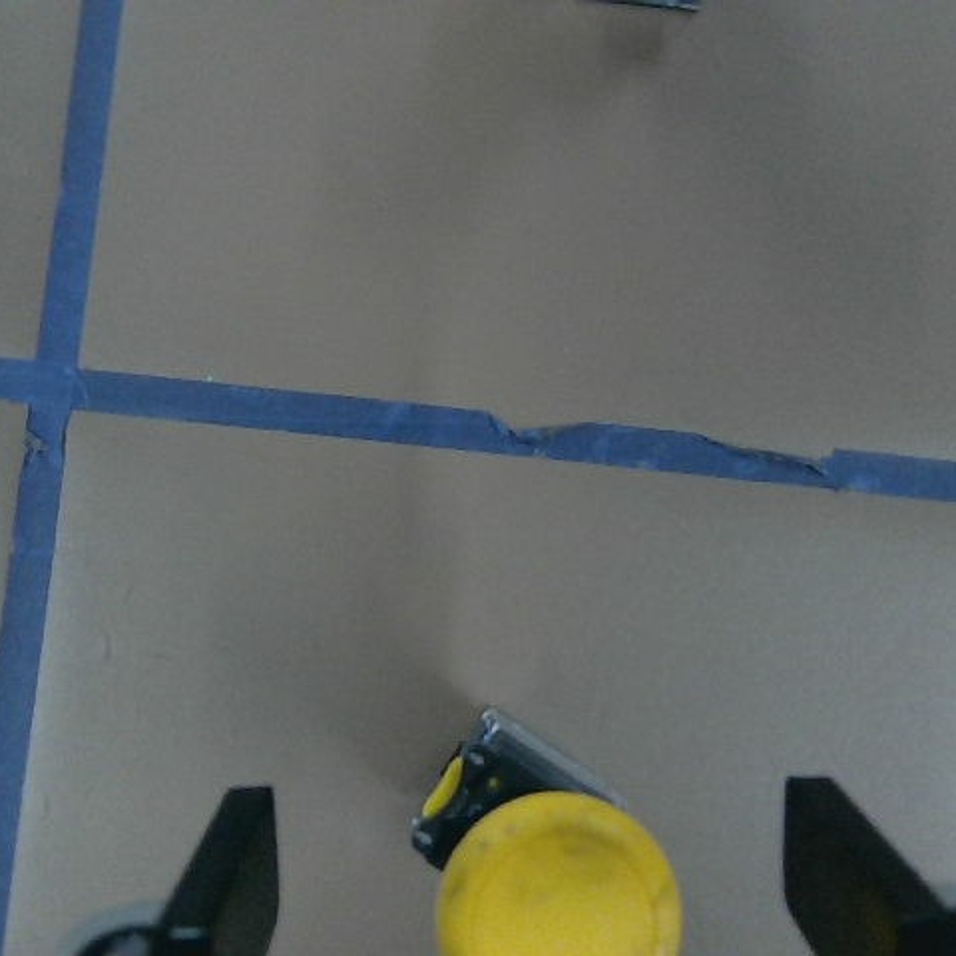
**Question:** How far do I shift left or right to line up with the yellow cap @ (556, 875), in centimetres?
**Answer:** right 0.3

